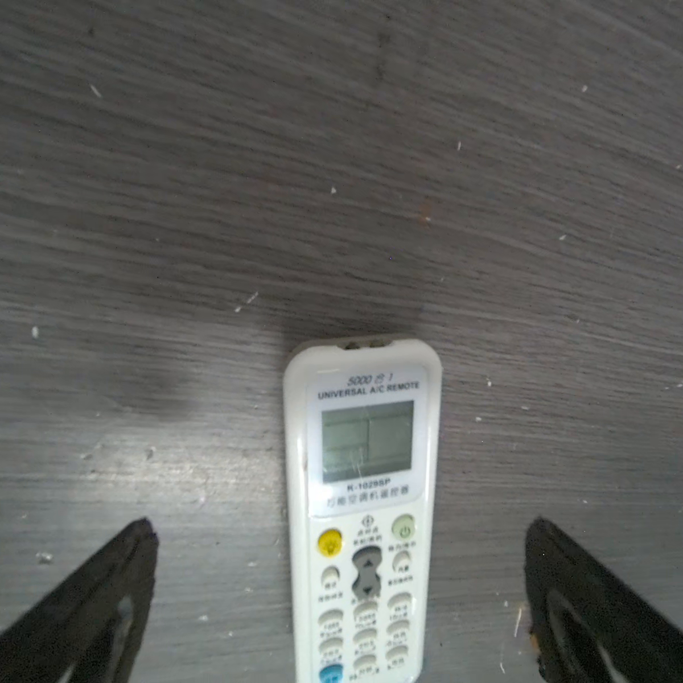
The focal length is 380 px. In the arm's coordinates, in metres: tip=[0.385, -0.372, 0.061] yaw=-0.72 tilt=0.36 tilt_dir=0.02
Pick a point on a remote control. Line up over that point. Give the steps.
Remote control: at (361, 514)
Going straight down, the gripper lands at: (310, 483)
Offset right in the picture ~ 0.017 m
Offset up in the picture ~ -0.013 m
Picture right, in the arm's axes = (cos(yaw), sin(yaw)) = (cos(-0.72), sin(-0.72)) = (0.752, -0.659)
Picture up, in the arm's axes = (-sin(yaw), cos(yaw)) = (0.659, 0.752)
Move = offset right * picture right + offset up * picture up = 0.017 * (0.752, -0.659) + (-0.013) * (0.659, 0.752) = (0.004, -0.021) m
New position = tip + move = (0.385, -0.372) + (0.004, -0.021) = (0.389, -0.393) m
Distance to move = sqrt(0.004**2 + (-0.021)**2) = 0.021 m
Lined up to begin with (within 0.02 m)? 0.021 >= 0.02, so no
